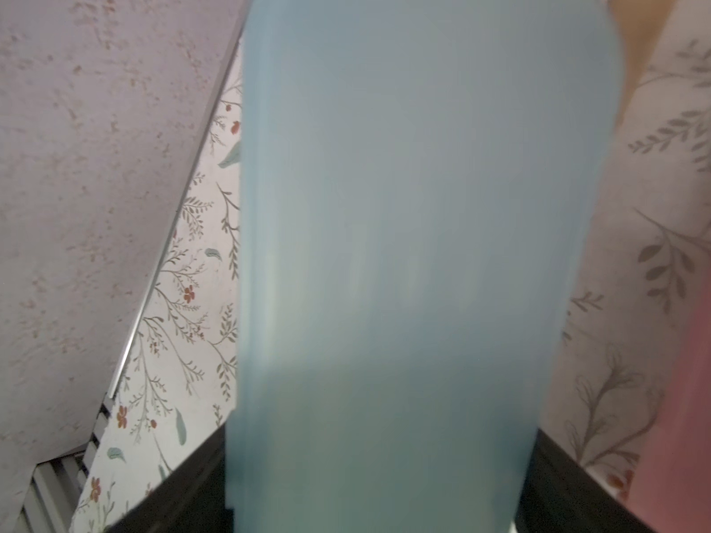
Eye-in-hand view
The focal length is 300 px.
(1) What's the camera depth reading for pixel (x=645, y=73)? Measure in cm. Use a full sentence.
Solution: The depth of pixel (x=645, y=73) is 11.9 centimeters.
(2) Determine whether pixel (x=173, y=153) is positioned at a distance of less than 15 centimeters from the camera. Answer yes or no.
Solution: No
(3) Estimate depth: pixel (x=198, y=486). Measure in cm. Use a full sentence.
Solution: The image puts pixel (x=198, y=486) at a depth of 6.9 centimeters.
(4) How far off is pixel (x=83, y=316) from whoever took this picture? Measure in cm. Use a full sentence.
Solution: From where the picture was taken, pixel (x=83, y=316) is about 33.8 centimeters away.
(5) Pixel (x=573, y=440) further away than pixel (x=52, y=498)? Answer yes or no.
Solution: No
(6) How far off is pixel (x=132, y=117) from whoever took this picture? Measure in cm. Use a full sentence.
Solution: By my estimate, pixel (x=132, y=117) is 31.6 centimeters from the camera.
